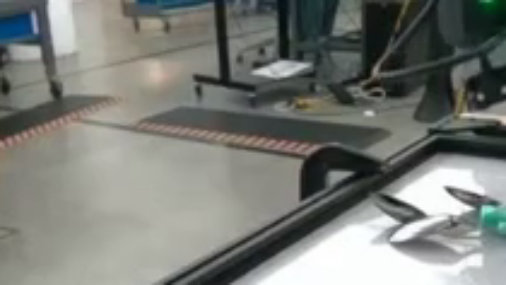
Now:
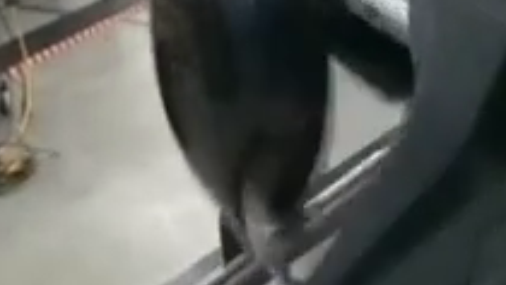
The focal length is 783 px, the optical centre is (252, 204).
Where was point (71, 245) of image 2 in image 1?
out of view
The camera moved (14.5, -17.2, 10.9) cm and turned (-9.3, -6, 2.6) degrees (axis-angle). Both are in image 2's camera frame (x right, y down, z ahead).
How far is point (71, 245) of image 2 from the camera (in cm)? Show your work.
Match in image 1: out of view, so can't triangulate
Depth ≈ 241.9 cm
